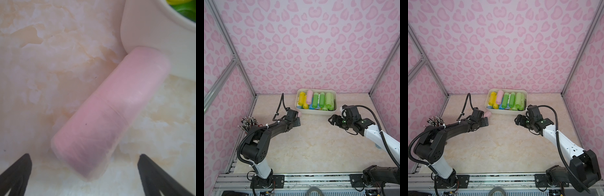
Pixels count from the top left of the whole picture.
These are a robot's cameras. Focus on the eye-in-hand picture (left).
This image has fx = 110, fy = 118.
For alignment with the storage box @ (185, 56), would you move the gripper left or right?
Right.
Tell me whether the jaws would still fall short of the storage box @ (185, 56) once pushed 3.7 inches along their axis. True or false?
False.
